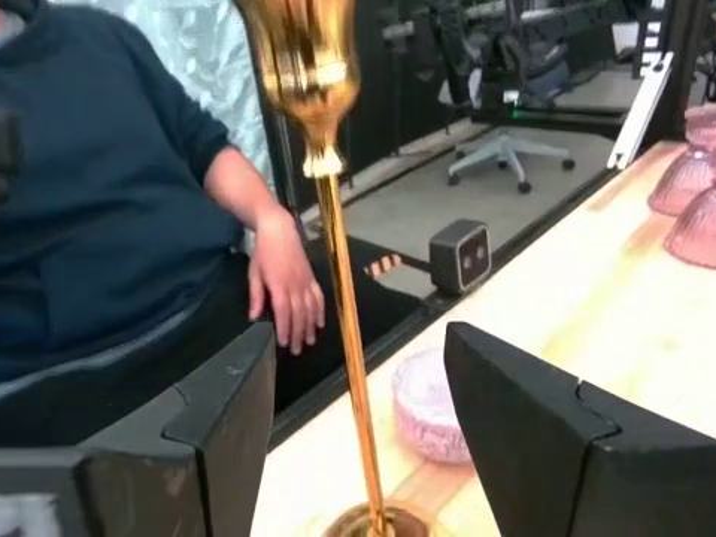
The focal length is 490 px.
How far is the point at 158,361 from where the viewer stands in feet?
1.747

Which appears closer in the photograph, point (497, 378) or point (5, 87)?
point (497, 378)

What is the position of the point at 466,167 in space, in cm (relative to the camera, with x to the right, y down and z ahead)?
(66.3, -62.5, 306.4)

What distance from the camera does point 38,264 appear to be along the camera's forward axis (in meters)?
0.495

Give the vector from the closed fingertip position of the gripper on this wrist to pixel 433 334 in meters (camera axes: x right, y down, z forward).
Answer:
(0.053, 0.032, 0.261)

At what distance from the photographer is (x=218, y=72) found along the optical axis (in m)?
1.764

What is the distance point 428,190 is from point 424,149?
2.296 ft

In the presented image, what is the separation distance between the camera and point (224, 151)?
73.1cm

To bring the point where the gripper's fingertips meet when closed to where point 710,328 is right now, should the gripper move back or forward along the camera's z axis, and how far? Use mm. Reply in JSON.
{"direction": "forward", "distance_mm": 235}

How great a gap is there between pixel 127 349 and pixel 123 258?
4.09 inches

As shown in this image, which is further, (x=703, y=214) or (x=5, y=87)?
(x=5, y=87)

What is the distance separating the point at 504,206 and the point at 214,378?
2.608 meters

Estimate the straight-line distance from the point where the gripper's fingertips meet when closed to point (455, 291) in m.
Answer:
0.296

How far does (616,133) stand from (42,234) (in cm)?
73.4

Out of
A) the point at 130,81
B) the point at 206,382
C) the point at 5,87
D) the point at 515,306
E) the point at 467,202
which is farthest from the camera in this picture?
the point at 467,202

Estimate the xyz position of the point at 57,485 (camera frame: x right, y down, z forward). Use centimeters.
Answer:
(-2.1, 1.5, 3.2)

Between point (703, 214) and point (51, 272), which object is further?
point (51, 272)

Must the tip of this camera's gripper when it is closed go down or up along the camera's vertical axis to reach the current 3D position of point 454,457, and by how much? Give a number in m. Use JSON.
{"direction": "down", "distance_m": 0.081}

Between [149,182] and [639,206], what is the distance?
0.544 metres

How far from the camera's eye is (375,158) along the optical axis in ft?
10.708

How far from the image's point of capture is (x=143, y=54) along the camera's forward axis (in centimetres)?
61.0

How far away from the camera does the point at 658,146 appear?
63.8cm

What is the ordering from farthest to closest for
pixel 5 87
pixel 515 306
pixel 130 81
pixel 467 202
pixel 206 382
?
pixel 467 202
pixel 130 81
pixel 5 87
pixel 515 306
pixel 206 382

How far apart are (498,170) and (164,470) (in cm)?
314.0

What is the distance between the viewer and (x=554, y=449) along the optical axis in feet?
0.228

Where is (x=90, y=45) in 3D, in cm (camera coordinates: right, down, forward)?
(-32.1, -26.7, 55.4)

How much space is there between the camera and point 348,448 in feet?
0.940
